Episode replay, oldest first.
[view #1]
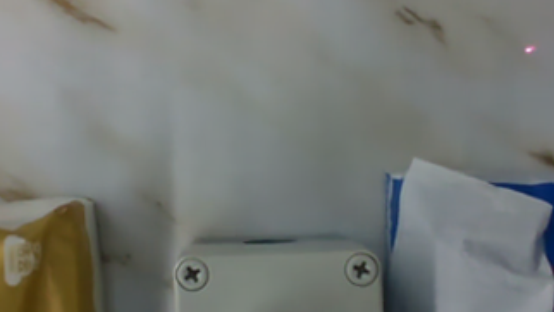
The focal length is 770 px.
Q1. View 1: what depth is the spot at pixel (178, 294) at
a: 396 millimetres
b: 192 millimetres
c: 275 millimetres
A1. c

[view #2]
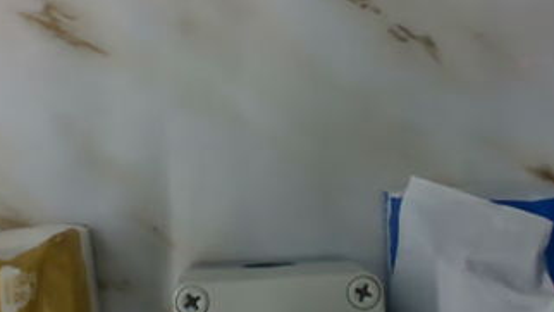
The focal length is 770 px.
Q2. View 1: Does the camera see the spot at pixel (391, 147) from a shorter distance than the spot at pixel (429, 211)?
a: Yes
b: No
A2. b

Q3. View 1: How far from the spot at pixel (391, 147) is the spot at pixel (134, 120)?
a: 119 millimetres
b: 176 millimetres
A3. a

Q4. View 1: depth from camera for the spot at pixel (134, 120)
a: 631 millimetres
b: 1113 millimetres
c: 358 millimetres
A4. c

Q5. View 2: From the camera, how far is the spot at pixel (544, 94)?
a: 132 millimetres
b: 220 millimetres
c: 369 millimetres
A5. c

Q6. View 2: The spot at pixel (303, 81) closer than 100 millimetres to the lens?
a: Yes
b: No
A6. b

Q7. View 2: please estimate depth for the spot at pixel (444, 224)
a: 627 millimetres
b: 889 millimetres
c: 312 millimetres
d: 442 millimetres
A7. c

